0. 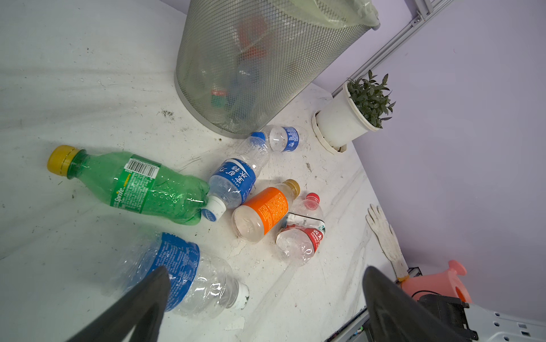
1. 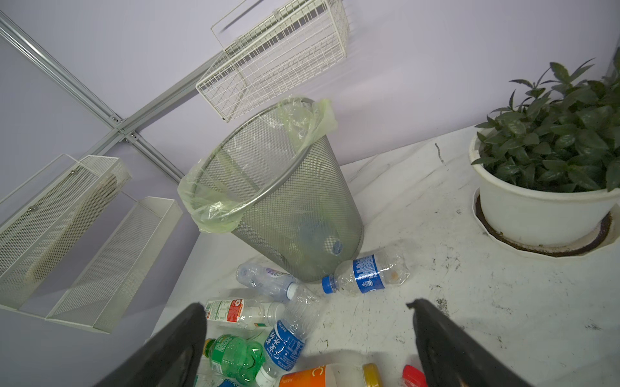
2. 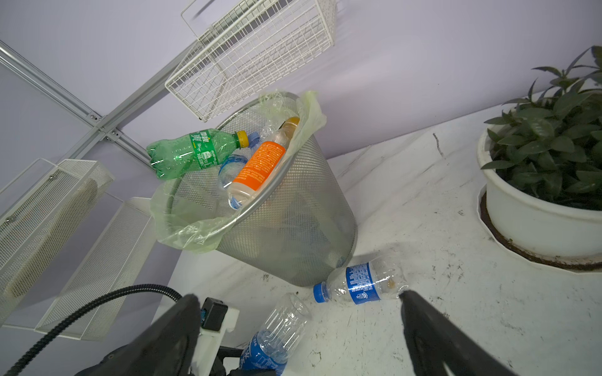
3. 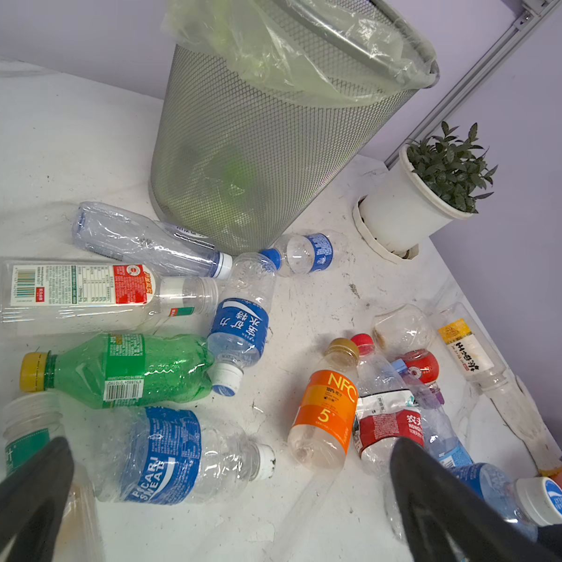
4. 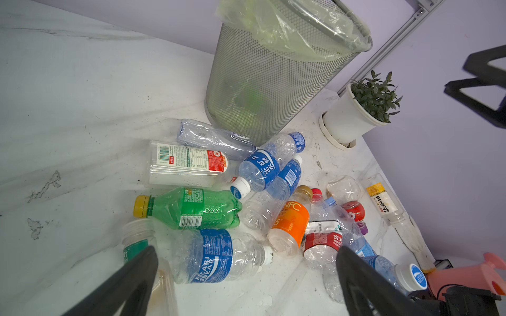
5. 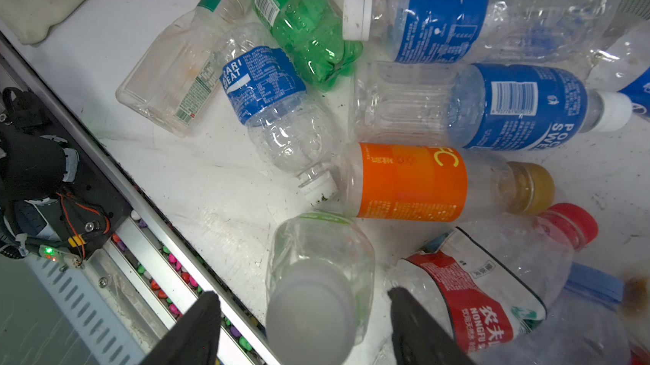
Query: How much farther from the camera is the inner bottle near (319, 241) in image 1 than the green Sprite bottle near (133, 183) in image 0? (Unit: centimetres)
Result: 17.0 cm
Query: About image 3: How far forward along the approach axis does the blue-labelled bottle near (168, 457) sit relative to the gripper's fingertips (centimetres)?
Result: 10.0 cm
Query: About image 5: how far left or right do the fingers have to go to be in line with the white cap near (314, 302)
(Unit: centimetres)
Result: right: 0.5 cm
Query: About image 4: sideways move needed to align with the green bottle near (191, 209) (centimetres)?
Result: left: 8.1 cm
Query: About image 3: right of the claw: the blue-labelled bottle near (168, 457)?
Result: no
